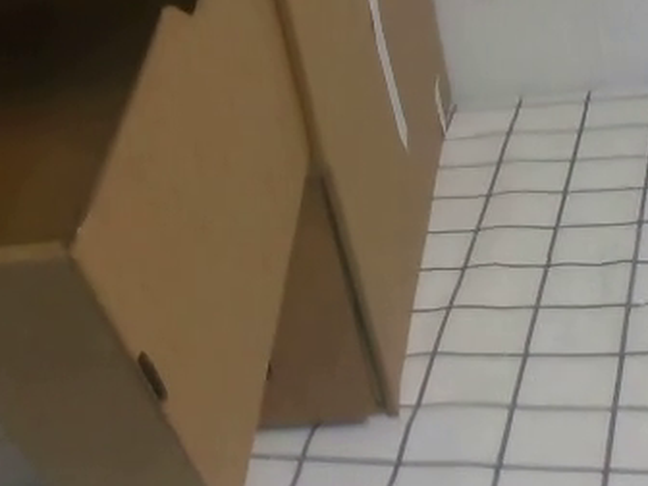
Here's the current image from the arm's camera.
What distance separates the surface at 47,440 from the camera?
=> Approx. 32 centimeters
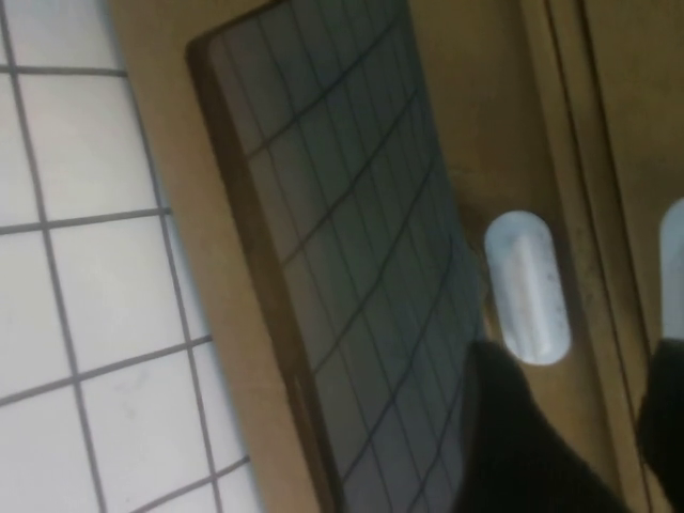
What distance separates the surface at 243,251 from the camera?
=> Approx. 21 centimeters
